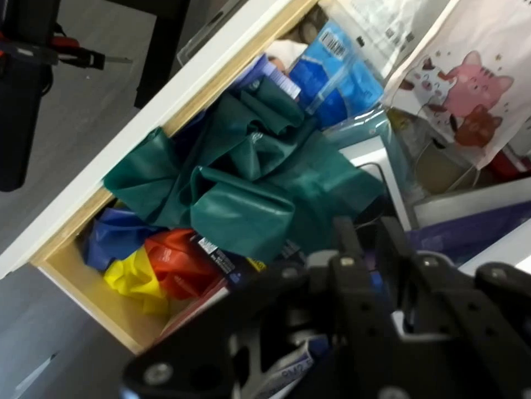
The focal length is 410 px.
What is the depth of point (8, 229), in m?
1.587
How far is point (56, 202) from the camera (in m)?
0.453
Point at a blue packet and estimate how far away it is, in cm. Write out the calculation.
Position in the image: (342, 89)
Opposite edges: (308, 47), (354, 115)
Size in pixels = √((354 − 308)² + (115 − 47)²) = 82 px
Actual size ≈ 9.1 cm
Depth = focal length × actual size ÷ size in pixels = 410 × 9.1 ÷ 82 = 45.5 cm
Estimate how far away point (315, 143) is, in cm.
45.6
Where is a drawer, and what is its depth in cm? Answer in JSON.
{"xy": [46, 247], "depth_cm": 49.5}
